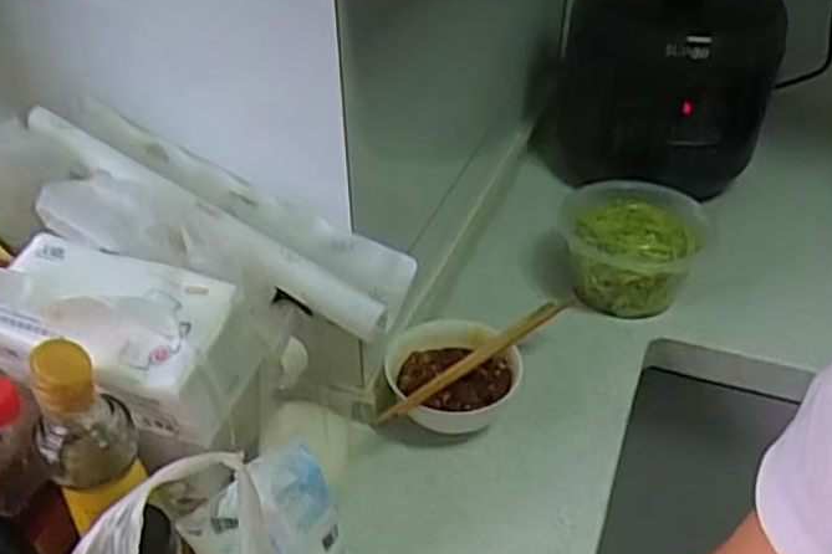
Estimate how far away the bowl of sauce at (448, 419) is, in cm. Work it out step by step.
Opposite edges: (385, 377), (522, 377)
Physical span ≈ 13.2 cm
Span in pixels = 522 − 385 = 137 px
Focal length ≈ 800 px
Depth = focal length × physical span / span in pixels = 800 × 13.2 / 137 = 77.1 cm
